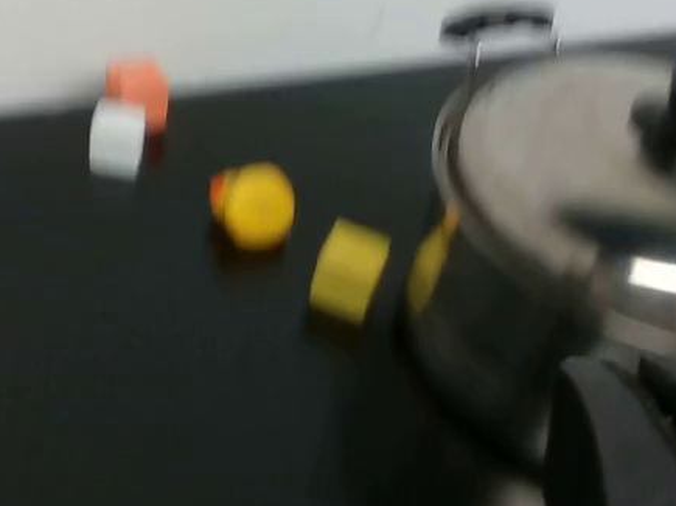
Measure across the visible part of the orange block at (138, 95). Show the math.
Actual span ~ 4.4 cm
Edge pixels: (108, 95), (168, 95)
Apparent span = 168 - 108 = 60 px
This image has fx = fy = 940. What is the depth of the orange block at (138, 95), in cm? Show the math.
Distance from the camera = focal length * actual span / apparent span = 940 * 4.4 / 60 = 68.9 cm
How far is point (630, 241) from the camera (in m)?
0.391
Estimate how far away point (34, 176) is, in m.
0.641
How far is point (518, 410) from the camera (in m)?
0.459
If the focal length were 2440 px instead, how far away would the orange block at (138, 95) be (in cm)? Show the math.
Distance from the camera = focal length * actual span / apparent span = 2440 * 4.4 / 60 = 178.9 cm
